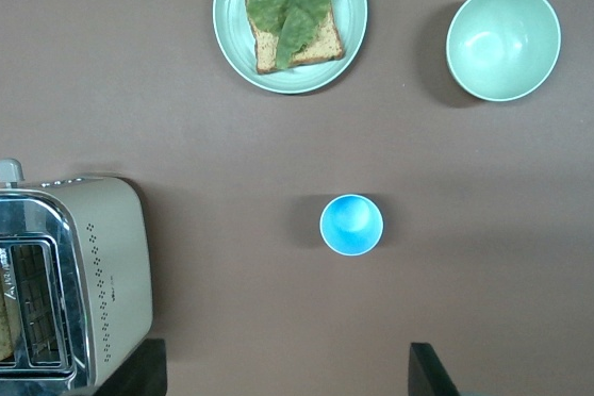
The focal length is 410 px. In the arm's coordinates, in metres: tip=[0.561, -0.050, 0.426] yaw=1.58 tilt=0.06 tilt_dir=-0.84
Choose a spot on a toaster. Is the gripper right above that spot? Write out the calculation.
Toaster: pixel (98, 269)
Spot straight below the gripper: (320, 217)
Gap right in the image ≈ -0.249 m
Gap up in the image ≈ -0.041 m
Image right, in the arm's axes = (cos(yaw), sin(yaw)) = (cos(1.58), sin(1.58)) = (-0.009, 1.000)
Image up, in the arm's axes = (-sin(yaw), cos(yaw)) = (-1.000, -0.009)
Move = gap right × image right + gap up × image up = -0.249 × (-0.009, 1.000) + (-0.041) × (-1.000, -0.009) = (0.043, -0.249) m
New position = tip + move = (0.561, -0.050) + (0.043, -0.249) = (0.604, -0.299) m
Distance to move = √(0.043² + (-0.249)²) = 0.253 m
Lined up (within 0.02 m)? 0.253 ≥ 0.02, so no
